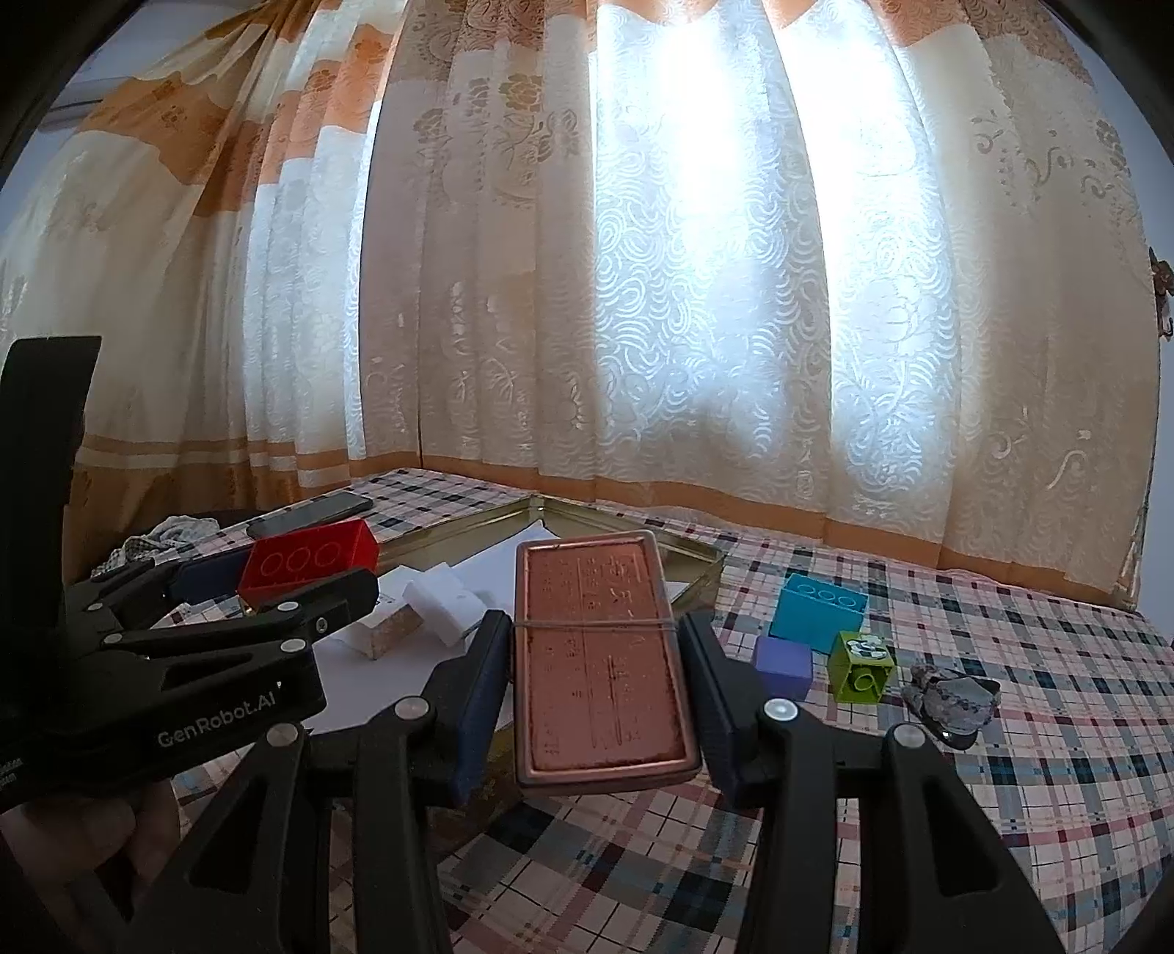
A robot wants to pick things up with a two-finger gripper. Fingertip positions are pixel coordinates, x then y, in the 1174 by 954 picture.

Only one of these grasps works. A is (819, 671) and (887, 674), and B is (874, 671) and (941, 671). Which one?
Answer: A

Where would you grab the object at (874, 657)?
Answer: [[813, 675], [894, 677]]

